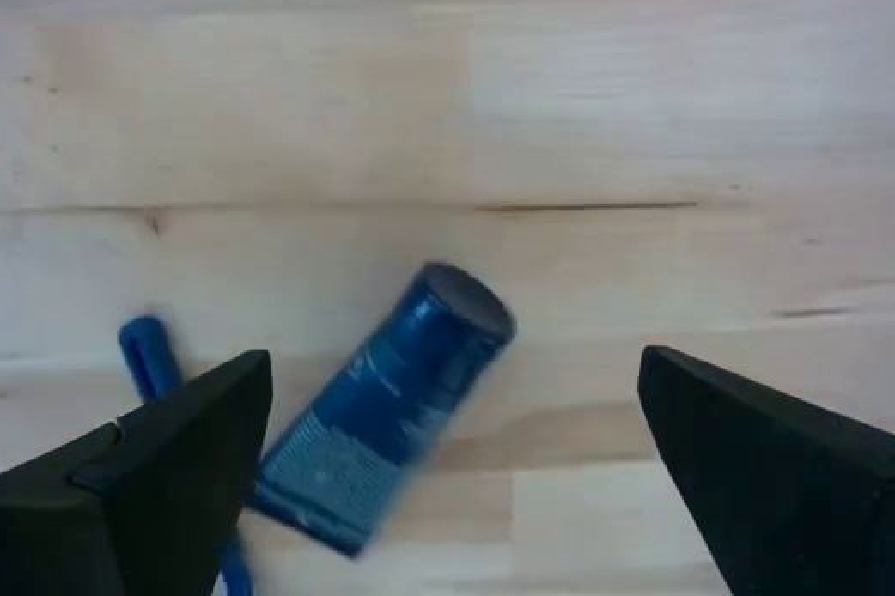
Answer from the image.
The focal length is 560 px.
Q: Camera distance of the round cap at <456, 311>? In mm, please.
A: 129 millimetres
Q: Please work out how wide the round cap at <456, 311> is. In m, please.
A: 0.03 metres
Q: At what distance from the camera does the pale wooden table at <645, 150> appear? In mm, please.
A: 145 millimetres
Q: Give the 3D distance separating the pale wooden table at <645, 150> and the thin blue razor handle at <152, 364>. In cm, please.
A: 14 centimetres
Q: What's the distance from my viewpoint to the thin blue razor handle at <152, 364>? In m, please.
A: 0.15 metres
